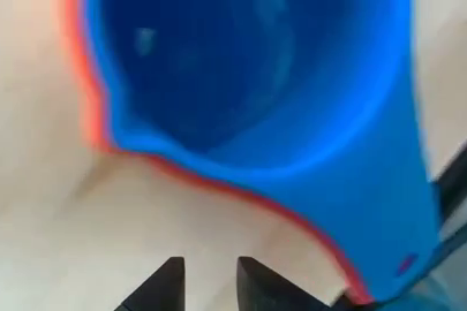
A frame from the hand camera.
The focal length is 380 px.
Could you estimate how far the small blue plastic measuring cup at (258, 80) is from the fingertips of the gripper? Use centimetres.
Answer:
7.1 centimetres
